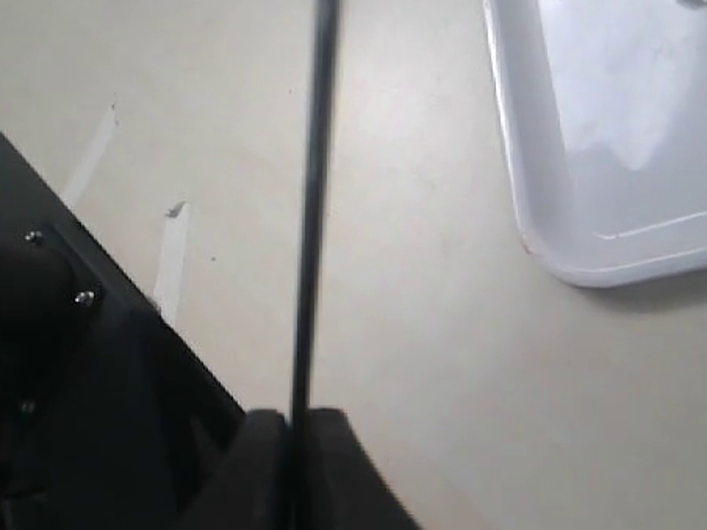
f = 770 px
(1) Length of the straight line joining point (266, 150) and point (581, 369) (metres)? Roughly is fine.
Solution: Around 0.19 metres.
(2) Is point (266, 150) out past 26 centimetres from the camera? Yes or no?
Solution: Yes.
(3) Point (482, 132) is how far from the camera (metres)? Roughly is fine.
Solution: Around 0.31 metres.
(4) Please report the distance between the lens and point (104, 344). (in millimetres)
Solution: Around 392 millimetres.
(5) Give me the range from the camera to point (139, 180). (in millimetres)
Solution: Around 432 millimetres.
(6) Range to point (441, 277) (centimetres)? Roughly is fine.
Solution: Around 30 centimetres.
